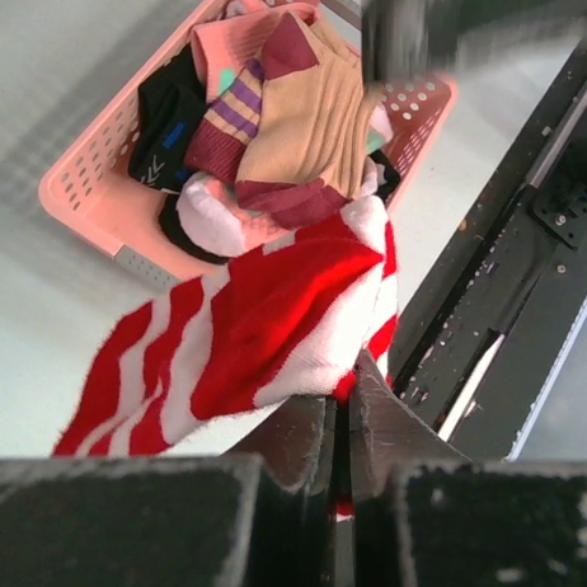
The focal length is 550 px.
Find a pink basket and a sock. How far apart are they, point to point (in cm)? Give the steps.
Pink basket: at (95, 198), depth ~ 42.6 cm
Sock: at (301, 165), depth ~ 42.3 cm
Difference across the image ~ 16.4 cm
Depth difference = 42.6 - 42.3 = 0.3 cm
Distance = sqrt(difference across the image**2 + depth difference**2) = sqrt(16.4**2 + 0.3**2) = 16.4 cm
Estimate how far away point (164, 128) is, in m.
0.40
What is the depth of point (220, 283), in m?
0.15
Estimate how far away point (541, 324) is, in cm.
55.4
